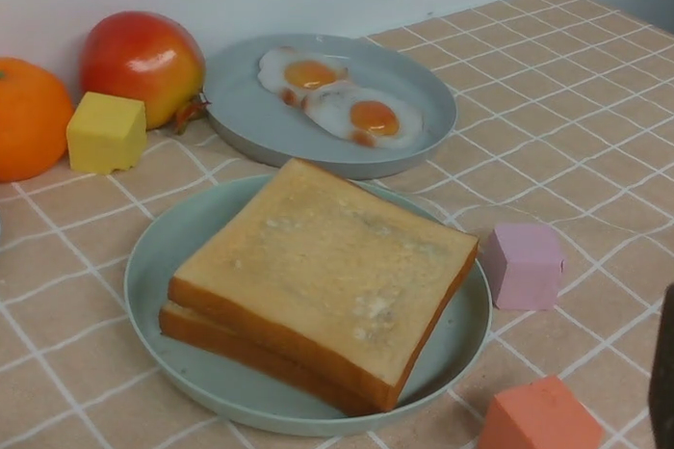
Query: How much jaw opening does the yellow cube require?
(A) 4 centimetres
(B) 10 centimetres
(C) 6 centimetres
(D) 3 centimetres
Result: (A) 4 centimetres
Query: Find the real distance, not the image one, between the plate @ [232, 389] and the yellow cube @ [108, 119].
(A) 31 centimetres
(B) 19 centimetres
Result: (B) 19 centimetres
